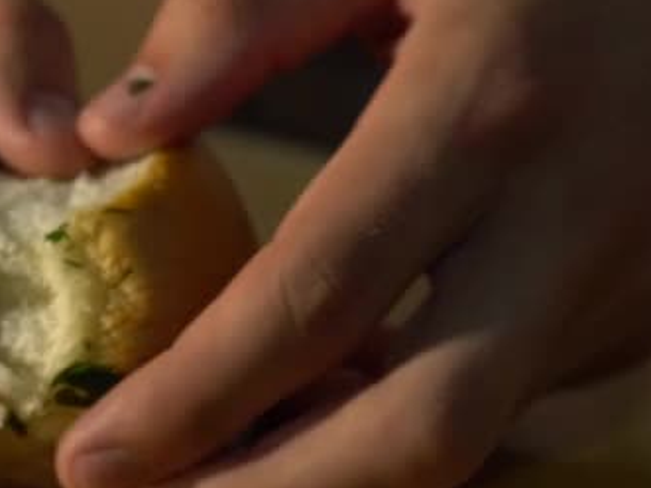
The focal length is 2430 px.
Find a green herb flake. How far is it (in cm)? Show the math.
Position in the image: (83, 384)
Edges: (52, 394), (118, 374)
Size in the image = sqrt((118 - 52)**2 + (394 - 374)**2) = 69 px
True size ~ 1.2 cm
Depth = focal length * true size / size in the image = 2430 * 1.2 / 69 = 42.3 cm
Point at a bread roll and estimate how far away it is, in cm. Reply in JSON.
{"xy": [44, 292], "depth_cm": 42.2}
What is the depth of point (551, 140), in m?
0.413
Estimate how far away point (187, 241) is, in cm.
41.4
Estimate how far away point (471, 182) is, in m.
0.403
